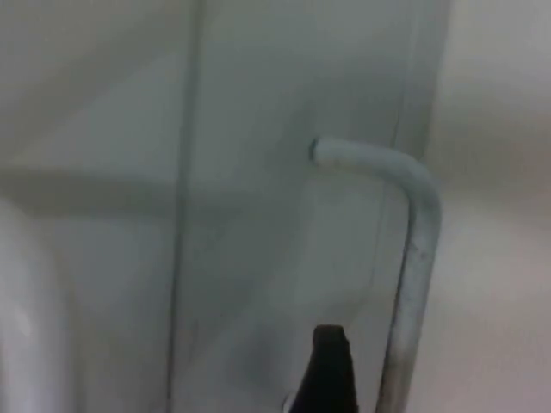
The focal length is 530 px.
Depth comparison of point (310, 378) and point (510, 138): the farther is point (510, 138).
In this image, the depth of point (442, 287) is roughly 163 mm.
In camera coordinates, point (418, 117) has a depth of 153 mm.
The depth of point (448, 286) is 161 mm.
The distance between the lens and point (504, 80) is 145 mm.
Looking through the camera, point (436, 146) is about 159 mm away.
